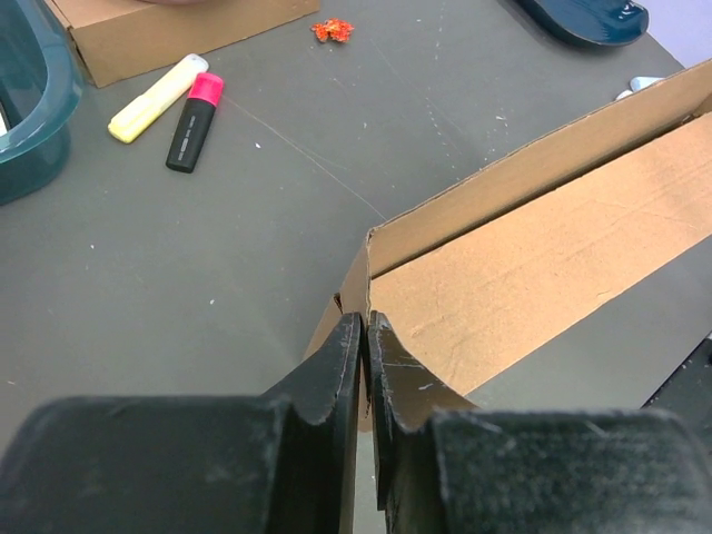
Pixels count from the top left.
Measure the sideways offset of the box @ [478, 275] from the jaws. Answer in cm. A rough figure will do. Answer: right 5
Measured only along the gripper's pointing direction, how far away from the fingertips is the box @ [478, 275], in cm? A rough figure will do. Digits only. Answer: 4
